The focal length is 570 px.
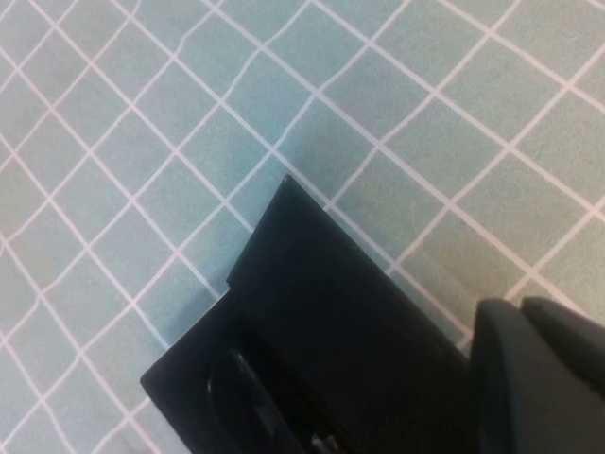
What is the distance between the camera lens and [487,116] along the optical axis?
28.4cm

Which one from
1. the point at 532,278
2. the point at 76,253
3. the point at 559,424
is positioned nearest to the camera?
the point at 559,424

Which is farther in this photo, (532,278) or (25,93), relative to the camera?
(25,93)

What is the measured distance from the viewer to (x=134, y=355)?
1.030 ft

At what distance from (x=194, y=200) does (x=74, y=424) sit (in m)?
0.139

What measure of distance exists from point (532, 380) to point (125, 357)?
0.278 m

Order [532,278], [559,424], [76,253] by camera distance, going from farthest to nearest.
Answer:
1. [76,253]
2. [532,278]
3. [559,424]

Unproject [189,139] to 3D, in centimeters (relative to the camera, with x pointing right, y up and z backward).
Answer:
(-6.4, 5.8, -33.2)

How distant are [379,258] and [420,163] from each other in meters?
0.052

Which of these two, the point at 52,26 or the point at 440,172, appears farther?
the point at 52,26

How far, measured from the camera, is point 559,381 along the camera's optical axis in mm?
72

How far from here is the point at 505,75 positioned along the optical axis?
0.286 m

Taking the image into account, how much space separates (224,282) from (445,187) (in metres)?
0.124

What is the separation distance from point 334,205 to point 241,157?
6.1 cm

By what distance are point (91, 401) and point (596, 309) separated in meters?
0.258

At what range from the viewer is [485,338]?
108 millimetres

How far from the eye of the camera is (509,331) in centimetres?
9.3

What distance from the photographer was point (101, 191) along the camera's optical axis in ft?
1.128

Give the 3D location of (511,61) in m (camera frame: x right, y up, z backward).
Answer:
(0.105, 0.088, -0.286)

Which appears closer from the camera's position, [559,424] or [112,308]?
[559,424]

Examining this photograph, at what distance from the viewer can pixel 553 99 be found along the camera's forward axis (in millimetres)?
276

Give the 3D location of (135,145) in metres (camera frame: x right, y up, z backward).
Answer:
(-0.098, 0.056, -0.343)

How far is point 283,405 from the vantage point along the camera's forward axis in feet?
0.875
